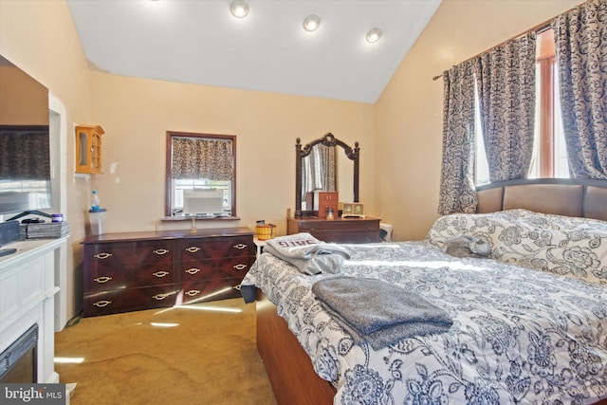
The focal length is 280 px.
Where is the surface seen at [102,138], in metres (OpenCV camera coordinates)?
(-2.21, -0.70, 3.11)

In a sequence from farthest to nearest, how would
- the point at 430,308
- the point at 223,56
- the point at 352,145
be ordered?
1. the point at 352,145
2. the point at 223,56
3. the point at 430,308

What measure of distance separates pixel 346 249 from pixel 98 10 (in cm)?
317

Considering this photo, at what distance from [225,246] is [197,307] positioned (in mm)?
681

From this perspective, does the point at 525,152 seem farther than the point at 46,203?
Yes

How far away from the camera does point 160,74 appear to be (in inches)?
128

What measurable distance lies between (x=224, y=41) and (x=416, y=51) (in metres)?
2.27

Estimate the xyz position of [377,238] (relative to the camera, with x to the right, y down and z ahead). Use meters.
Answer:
(0.98, 0.47, 3.71)

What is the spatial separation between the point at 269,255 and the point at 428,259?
1.09 metres

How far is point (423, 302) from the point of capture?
1.01 meters

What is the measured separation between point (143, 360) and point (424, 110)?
3.62m

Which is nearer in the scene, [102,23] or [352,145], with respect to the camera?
[102,23]

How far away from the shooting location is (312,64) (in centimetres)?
351

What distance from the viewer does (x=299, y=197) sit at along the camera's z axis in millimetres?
3832

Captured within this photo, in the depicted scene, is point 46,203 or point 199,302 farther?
point 199,302

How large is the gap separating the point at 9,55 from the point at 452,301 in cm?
277

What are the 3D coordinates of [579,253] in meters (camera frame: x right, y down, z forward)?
(1.55, 0.29, 1.59)

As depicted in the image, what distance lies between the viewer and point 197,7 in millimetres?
2775

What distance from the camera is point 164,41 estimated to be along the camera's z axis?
9.81ft

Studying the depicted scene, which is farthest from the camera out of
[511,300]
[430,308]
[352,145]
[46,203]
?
[352,145]

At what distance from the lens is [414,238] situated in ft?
11.3

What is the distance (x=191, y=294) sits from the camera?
3.01 metres

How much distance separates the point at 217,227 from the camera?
355 centimetres
